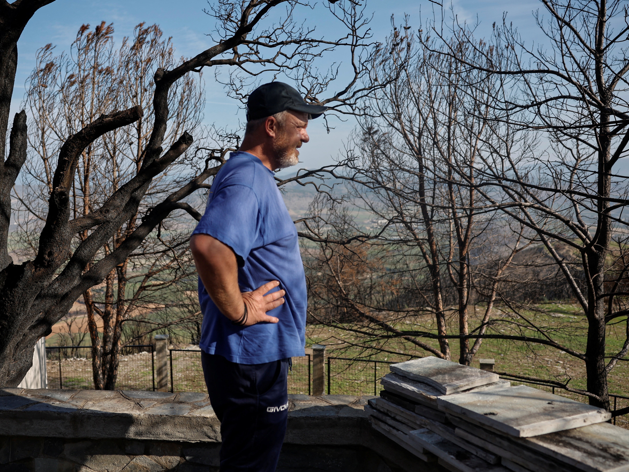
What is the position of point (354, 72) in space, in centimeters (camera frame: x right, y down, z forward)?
(73, -299, 942)

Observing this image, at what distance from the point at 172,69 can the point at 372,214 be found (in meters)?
7.17

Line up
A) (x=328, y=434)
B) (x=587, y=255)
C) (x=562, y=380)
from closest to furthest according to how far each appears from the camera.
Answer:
1. (x=328, y=434)
2. (x=587, y=255)
3. (x=562, y=380)

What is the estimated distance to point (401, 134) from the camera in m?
11.0

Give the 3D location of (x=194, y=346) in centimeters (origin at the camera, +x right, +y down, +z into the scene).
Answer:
(-340, 312, 1450)

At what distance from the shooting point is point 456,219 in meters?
5.97

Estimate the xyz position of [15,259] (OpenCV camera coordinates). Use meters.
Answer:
(-9.89, 0.78, 16.47)

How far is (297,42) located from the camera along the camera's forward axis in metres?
8.29

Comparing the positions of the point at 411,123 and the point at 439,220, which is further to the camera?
the point at 411,123

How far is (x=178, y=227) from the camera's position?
1728 cm

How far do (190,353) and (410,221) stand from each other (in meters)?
12.9

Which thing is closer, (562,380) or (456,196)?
(456,196)

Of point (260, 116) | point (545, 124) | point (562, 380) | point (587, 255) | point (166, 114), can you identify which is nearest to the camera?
point (260, 116)

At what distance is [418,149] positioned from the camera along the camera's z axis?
10185 millimetres

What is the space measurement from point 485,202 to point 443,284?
17.6ft

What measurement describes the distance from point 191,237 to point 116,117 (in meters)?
4.39

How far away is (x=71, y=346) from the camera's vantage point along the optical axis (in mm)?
13139

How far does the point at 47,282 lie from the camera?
5.01 metres

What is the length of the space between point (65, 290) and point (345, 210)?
8627mm

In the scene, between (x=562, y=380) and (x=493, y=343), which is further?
(x=493, y=343)

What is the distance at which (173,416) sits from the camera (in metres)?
2.58

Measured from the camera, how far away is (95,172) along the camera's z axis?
12.6 m

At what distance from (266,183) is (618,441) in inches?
55.6
